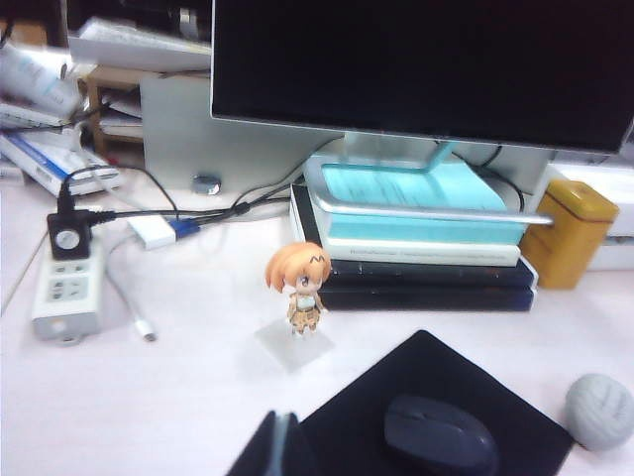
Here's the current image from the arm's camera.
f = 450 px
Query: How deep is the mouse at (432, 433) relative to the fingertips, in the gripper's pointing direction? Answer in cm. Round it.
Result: ~19 cm
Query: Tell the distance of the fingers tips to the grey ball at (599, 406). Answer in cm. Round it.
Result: ~43 cm
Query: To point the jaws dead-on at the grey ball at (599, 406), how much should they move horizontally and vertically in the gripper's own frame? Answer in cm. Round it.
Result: right by 26 cm, down by 25 cm
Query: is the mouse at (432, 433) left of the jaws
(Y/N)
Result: N
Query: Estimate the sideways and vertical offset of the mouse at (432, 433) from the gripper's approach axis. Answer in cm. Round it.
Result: right by 10 cm, down by 24 cm
